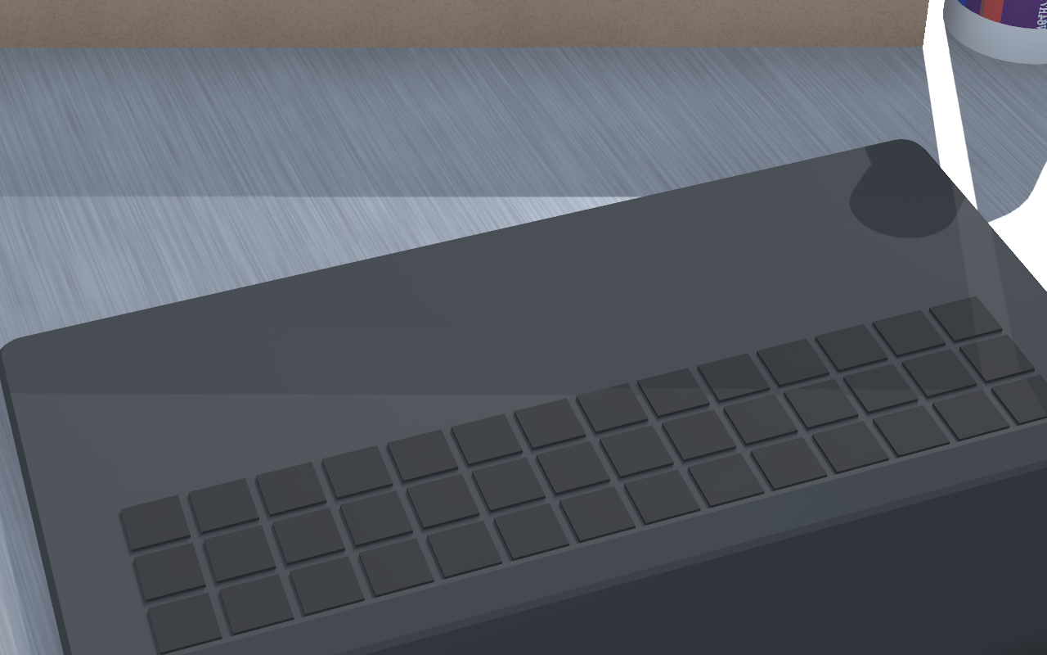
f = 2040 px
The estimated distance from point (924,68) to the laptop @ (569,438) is 9.6 inches.
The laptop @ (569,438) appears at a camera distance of 22.8 inches.
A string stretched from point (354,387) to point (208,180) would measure 5.2 inches.
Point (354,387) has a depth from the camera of 23.5 inches.
